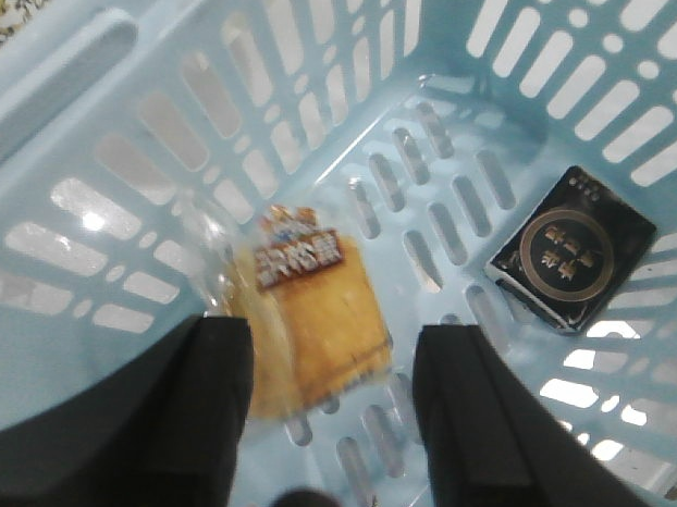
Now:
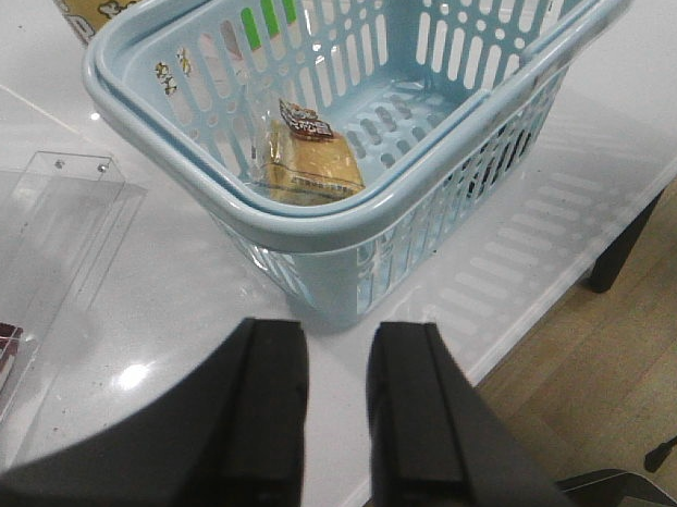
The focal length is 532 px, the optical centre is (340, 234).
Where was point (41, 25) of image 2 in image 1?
out of view
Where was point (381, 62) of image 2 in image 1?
[406, 51]
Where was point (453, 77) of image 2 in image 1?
[530, 93]
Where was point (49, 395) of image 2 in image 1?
out of view
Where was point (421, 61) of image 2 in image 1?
[477, 52]
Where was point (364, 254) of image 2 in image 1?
out of view
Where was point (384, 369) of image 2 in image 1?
on the gripper
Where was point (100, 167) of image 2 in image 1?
out of view
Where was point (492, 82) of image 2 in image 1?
[600, 114]
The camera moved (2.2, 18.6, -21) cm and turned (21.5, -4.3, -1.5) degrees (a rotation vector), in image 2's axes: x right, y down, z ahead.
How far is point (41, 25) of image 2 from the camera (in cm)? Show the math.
Same point in image 1: out of view, so can't triangulate
Estimated depth ≈ 67.3 cm
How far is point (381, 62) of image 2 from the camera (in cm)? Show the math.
Same point in image 1: (406, 51)
Lens distortion: small
Corrected for the turn = (406, 51) rotated by (-21.5, 4.3, 1.5) degrees = (445, 259)
Parallax in y = 259 - 62 = 197 px
Pixels from centre = 259 - 234 = 25 px
Depth = (focal length × move down - pixels from centre × move ahead) / parallax = (532 × 18.6 - 25 × (-21)) / 197 = (9895.2 - (-525)) / 197 = 10420.2 / 197 = 52.9 cm
